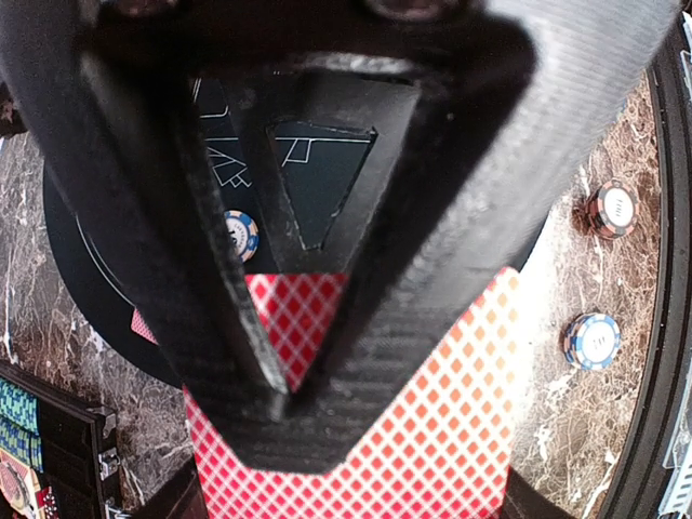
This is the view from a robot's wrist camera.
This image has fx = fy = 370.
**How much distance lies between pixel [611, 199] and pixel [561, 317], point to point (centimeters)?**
About 9.2 centimeters.

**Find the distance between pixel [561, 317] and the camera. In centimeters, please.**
About 23.1 centimeters.

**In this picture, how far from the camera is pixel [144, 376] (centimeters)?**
About 26.8 centimeters.

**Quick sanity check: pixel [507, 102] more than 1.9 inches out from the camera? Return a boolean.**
False

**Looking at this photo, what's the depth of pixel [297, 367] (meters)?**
About 0.064 meters.

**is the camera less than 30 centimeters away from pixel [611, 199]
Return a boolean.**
True

